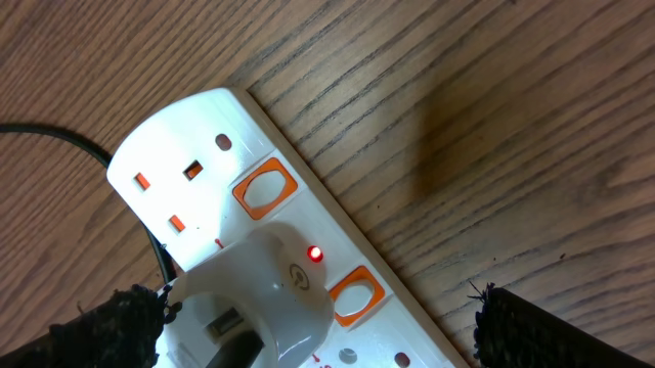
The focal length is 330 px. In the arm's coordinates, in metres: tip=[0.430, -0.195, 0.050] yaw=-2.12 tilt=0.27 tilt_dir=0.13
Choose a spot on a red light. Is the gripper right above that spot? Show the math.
Red light: at (314, 254)
Going straight down, the gripper lands at: (339, 254)
Gap right in the image ≈ -0.009 m
Gap up in the image ≈ 0.001 m
Image right, in the arm's axes = (cos(yaw), sin(yaw)) = (cos(-2.12), sin(-2.12)) = (-0.522, -0.853)
Image up, in the arm's axes = (-sin(yaw), cos(yaw)) = (0.853, -0.522)
Move = gap right * image right + gap up * image up = -0.009 * (-0.522, -0.853) + 0.001 * (0.853, -0.522) = (0.006, 0.007) m
Target = tip + move = (0.430, -0.195) + (0.006, 0.007) = (0.436, -0.188) m
Distance to move = sqrt(0.006^2 + 0.007^2) = 0.009 m
Lined up (within 0.02 m)? 0.009 < 0.02, so yes
